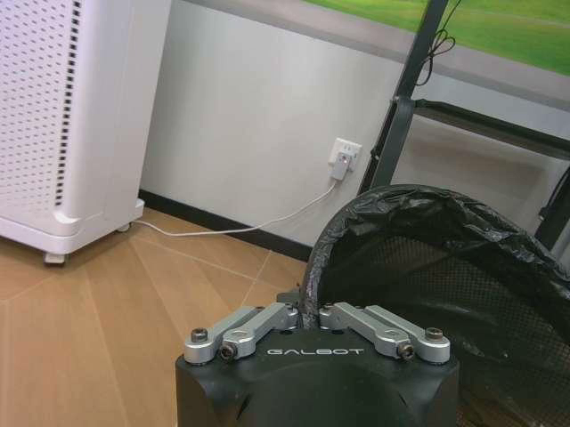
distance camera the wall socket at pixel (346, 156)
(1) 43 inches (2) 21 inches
(1)
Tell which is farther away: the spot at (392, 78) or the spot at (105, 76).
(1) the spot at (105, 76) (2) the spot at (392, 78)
(2)
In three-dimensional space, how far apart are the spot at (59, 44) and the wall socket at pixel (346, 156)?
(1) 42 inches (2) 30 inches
(2)
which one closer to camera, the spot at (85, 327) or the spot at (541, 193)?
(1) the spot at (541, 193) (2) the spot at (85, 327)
(2)
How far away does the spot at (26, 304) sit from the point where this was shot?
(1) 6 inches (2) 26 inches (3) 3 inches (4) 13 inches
(2)
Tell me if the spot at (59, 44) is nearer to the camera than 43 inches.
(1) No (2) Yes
(2)
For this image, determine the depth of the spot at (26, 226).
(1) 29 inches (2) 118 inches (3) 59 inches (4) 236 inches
(1)
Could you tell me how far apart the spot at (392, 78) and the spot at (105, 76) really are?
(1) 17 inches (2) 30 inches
(2)
